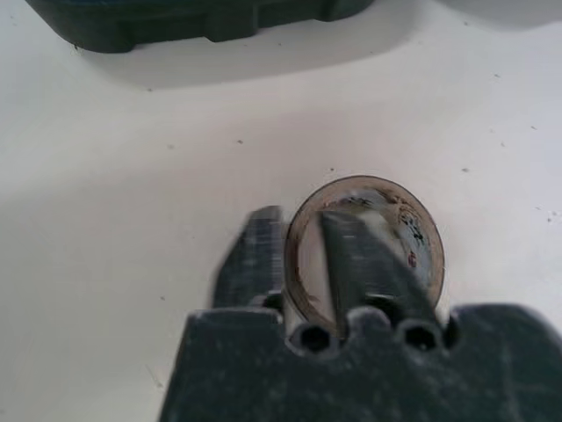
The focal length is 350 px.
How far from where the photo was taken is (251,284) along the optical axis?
0.071 m

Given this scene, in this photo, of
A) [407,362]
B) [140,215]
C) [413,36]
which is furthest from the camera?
[413,36]

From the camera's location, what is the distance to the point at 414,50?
141 millimetres

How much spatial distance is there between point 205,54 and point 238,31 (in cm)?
1.5

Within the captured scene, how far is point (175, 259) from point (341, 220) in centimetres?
5.3

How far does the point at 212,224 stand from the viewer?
11.4cm

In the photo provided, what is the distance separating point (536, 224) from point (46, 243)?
169mm

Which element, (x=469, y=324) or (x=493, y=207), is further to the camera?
(x=493, y=207)

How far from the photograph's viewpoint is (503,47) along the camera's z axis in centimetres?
14.6

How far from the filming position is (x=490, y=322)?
0.060m

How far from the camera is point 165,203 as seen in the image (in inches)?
4.51

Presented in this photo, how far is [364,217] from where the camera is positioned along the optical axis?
126 mm

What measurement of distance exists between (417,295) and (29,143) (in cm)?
12.6

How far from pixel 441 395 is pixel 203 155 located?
9.7 centimetres

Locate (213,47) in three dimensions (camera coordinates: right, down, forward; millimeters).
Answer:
(-24, -61, 131)

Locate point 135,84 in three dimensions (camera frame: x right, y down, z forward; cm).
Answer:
(-5.0, -4.4, 12.4)

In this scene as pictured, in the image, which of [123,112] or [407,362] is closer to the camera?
[407,362]

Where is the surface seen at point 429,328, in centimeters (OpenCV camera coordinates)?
(2.8, 2.2, 6.2)

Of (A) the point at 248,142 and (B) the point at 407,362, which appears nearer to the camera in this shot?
(B) the point at 407,362

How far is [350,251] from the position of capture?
0.264ft

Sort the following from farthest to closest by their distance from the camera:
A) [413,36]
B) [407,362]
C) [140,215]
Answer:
1. [413,36]
2. [140,215]
3. [407,362]

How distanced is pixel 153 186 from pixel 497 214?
12.2cm

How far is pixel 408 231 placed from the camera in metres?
0.119
